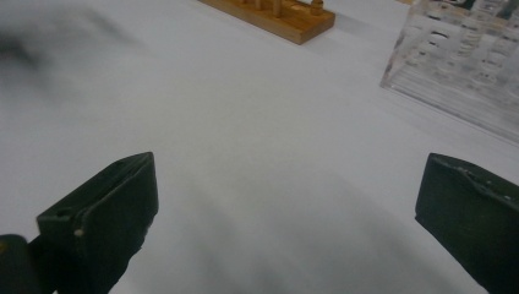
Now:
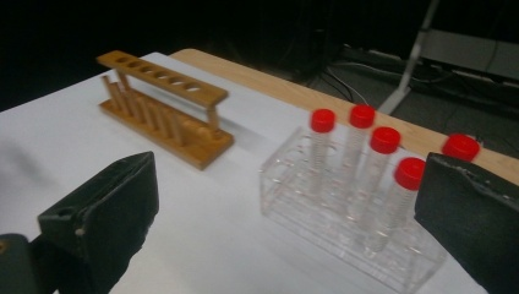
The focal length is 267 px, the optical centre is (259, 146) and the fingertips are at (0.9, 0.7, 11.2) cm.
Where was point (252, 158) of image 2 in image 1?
[360, 40]
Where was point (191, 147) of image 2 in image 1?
[288, 19]
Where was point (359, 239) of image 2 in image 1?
[508, 118]
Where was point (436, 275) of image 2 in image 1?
out of view
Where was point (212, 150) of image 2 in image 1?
[313, 23]
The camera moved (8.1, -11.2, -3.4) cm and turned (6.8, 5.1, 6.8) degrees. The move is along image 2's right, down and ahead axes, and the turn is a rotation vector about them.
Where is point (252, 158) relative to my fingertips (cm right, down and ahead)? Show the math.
In image 1: (360, 40)
Lens distortion: small
Without the rotation = (360, 40) rotated by (-6.8, -5.1, -6.8) degrees = (320, 68)
Parallax in y = 68 - 158 = -90 px
Pixels from centre = 68 - 146 = -78 px
Depth = (focal length * move down - pixels from centre * move ahead) / parallax = (267 * (-11.2) - (-78) * (-3.4)) / (-90) = (-2990.4 - 265.2) / (-90) = -3255.6 / (-90) = 36.2 cm
Right of the camera = (x - centre x) * depth / focal length = (252 - 259) * 36.2 / 267 = -0.9 cm
Down from the camera = (y - centre y) * depth / focal length = (158 - 146) * 36.2 / 267 = 1.6 cm
From the fingertips = (right, down, depth) - fingertips = (-0.9, 1.6, 36.2) - (0.9, 0.7, 11.2) = (-1.8, 0.9, 25.0) cm
If I closed now, would that point be between the fingertips? no
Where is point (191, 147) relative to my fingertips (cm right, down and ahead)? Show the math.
In image 1: (288, 19)
Lens distortion: small
Without the rotation = (288, 19) rotated by (-6.8, -5.1, -6.8) degrees = (251, 55)
Parallax in y = 55 - 147 = -92 px
Pixels from centre = 55 - 146 = -91 px
Depth = (focal length * move down - pixels from centre * move ahead) / parallax = (267 * (-11.2) - (-91) * (-3.4)) / (-92) = (-2990.4 - 309.4) / (-92) = -3299.8 / (-92) = 35.9 cm
Right of the camera = (x - centre x) * depth / focal length = (191 - 259) * 35.9 / 267 = -9.1 cm
Down from the camera = (y - centre y) * depth / focal length = (147 - 146) * 35.9 / 267 = 0.1 cm
From the fingertips = (right, down, depth) - fingertips = (-9.1, 0.1, 35.9) - (0.9, 0.7, 11.2) = (-10.0, -0.6, 24.7) cm
If I closed now, would that point be between the fingertips? no
